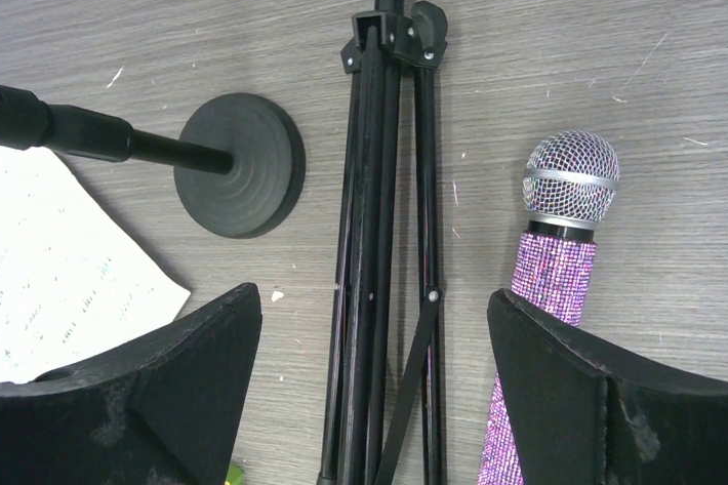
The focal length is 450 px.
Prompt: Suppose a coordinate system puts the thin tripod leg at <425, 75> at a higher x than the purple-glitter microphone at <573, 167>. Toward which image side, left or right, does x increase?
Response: left

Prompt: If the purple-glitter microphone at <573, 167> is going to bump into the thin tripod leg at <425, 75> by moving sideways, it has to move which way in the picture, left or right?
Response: left

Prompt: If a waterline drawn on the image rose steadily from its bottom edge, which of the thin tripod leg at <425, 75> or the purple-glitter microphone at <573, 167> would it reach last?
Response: the thin tripod leg

